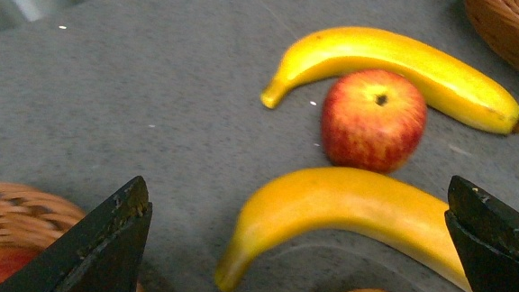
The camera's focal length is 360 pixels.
Were the red apple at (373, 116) moved across to the gripper's other side, would it appear left of the gripper in the image? Return JSON.
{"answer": "yes"}
If I'm facing the camera, should I look to my right or left of the long curved yellow banana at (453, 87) to find the red apple? Return JSON.
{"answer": "right"}
